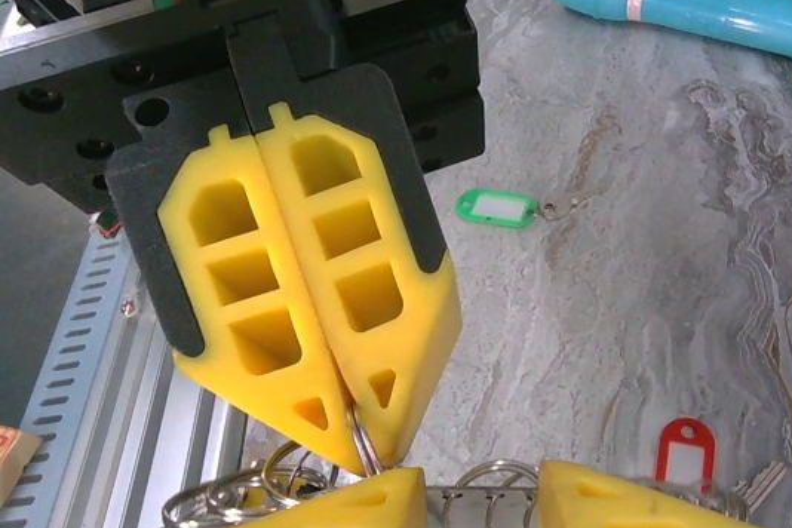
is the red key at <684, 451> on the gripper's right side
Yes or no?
Yes.
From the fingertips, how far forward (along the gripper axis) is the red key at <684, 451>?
Around 4.8 inches forward.
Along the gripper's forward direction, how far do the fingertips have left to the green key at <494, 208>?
About 9.9 inches, forward only.
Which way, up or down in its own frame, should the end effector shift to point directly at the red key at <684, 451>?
In the gripper's frame, pointing straight at the red key at <684, 451> requires the gripper to move down.
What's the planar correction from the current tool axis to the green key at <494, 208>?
The gripper should go 0.4 inches to the right and 1.5 inches down.
